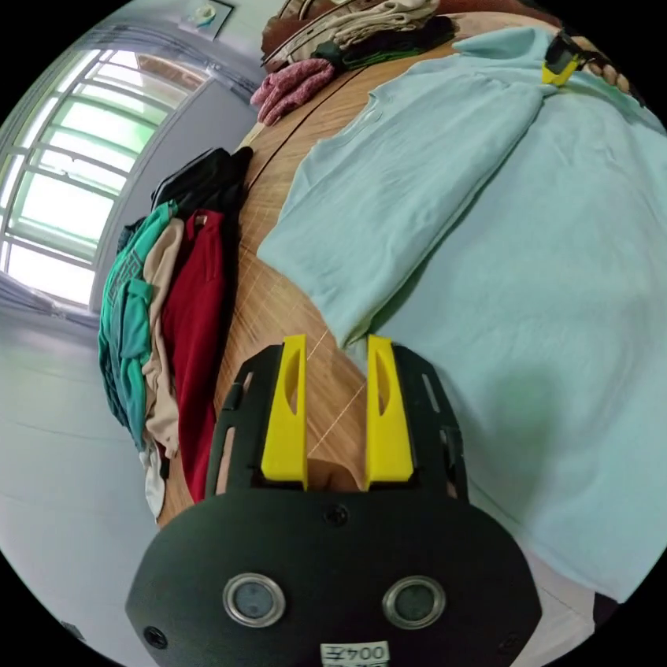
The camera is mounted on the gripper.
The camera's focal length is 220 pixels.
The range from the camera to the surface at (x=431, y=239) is 7.8 inches.
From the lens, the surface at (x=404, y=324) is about 7.9 inches away.
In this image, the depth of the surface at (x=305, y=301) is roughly 12.6 inches.
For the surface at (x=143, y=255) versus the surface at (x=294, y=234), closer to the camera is the surface at (x=294, y=234).
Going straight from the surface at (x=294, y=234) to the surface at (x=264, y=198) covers 12.1 inches.
